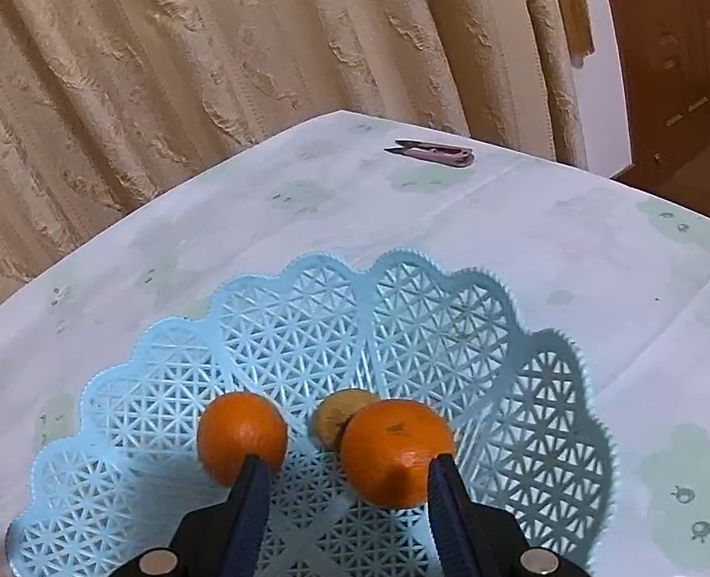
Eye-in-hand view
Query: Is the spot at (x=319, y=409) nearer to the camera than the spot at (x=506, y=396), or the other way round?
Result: spot at (x=506, y=396)
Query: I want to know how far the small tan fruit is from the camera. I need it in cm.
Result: 18.5
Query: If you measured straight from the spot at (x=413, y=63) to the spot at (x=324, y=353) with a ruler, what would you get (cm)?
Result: 73.1
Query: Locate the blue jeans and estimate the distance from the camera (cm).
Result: blue jeans not visible
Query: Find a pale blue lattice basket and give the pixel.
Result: (x=430, y=313)
